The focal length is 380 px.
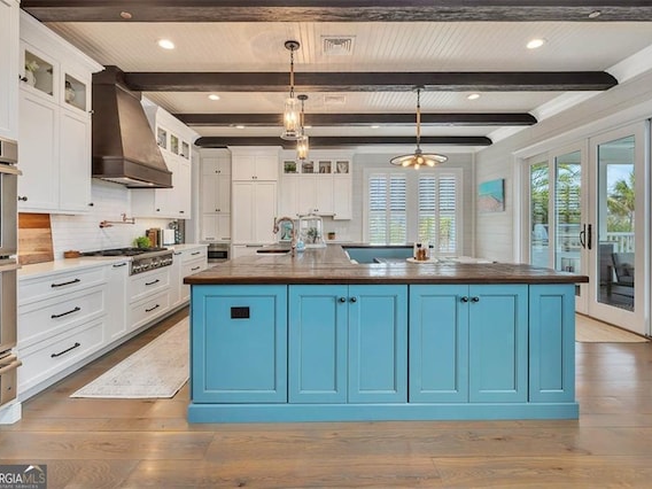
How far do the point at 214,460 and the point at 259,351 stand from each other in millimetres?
595

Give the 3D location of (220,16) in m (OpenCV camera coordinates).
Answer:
(-0.77, -1.68, 2.83)

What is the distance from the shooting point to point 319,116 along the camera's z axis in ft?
18.6

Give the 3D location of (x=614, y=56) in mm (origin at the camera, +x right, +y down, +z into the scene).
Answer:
(2926, -1901, 3739)

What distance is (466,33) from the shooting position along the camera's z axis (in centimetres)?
334

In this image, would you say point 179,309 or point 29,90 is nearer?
point 29,90

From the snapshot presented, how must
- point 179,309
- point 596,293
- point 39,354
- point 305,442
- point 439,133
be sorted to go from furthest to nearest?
point 439,133 > point 179,309 > point 596,293 > point 39,354 > point 305,442

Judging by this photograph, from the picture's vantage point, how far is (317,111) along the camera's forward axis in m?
5.60

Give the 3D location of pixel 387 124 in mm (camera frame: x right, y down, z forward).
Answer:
(933, -1813, 5717)

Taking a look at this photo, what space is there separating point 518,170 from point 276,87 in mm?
4304

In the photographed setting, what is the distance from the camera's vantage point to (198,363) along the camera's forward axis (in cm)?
230

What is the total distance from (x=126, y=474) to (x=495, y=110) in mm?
5912

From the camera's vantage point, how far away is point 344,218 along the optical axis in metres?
7.67

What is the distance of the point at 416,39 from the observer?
346 centimetres

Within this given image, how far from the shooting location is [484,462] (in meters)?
1.89

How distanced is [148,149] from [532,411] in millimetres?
4417

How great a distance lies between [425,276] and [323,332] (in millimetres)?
703

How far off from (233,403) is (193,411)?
0.24 metres

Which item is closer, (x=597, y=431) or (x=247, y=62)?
(x=597, y=431)

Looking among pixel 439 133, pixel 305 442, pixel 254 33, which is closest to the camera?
pixel 305 442

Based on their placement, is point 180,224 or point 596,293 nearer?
point 596,293

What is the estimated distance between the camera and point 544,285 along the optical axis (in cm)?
225

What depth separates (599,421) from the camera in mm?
2242
